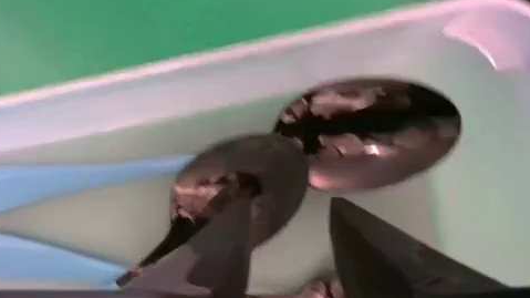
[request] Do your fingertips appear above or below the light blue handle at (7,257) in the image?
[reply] above
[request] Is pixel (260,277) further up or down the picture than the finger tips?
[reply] down
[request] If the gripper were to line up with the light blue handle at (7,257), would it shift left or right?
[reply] left
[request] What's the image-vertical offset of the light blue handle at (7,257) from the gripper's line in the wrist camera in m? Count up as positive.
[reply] -0.04
